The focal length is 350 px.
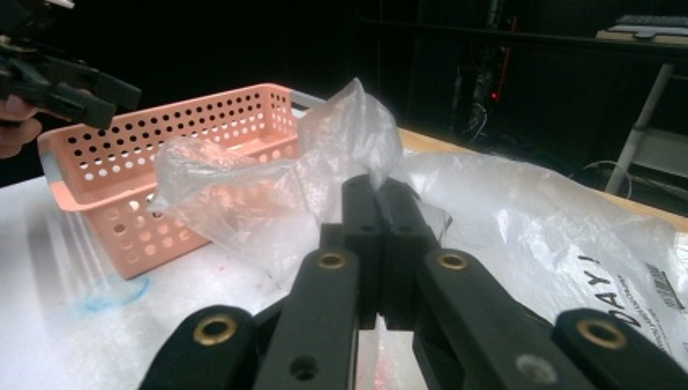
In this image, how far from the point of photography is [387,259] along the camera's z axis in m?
0.081

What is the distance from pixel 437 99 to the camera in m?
1.623

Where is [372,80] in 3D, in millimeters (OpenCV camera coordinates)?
(127, -501, 1548)

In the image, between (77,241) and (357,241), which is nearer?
(357,241)

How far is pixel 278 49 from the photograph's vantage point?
4.604ft

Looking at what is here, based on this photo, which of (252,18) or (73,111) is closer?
(73,111)

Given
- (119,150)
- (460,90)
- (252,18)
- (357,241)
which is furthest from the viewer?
(460,90)

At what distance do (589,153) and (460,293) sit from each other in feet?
5.974

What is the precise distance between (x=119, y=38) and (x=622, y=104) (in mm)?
1749

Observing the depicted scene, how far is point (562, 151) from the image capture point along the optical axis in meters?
1.649

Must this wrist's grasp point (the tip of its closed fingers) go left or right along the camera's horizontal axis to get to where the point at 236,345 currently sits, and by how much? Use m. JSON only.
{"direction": "left", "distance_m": 0.025}

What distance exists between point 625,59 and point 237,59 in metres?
1.145

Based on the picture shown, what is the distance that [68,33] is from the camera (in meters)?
0.853

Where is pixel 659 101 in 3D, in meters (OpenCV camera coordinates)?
(1.129, -0.333, 1.252)

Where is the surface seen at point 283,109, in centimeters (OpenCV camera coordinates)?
(-8.9, -12.6, 52.3)

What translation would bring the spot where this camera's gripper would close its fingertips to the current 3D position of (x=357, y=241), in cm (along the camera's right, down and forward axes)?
(-0.6, 0.4, -3.2)

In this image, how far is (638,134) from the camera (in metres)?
1.301

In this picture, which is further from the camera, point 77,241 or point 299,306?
point 77,241

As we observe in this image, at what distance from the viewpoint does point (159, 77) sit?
105.5 centimetres

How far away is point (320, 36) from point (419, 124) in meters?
0.583

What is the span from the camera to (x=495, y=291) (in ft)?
0.208

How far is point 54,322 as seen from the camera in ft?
0.889

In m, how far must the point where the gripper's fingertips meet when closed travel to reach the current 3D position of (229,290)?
0.221

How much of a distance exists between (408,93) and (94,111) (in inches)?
55.27

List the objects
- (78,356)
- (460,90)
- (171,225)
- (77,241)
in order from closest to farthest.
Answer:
(78,356)
(171,225)
(77,241)
(460,90)

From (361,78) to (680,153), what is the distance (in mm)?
1223

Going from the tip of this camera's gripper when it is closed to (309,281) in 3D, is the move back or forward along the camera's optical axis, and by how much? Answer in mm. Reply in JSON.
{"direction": "back", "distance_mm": 46}
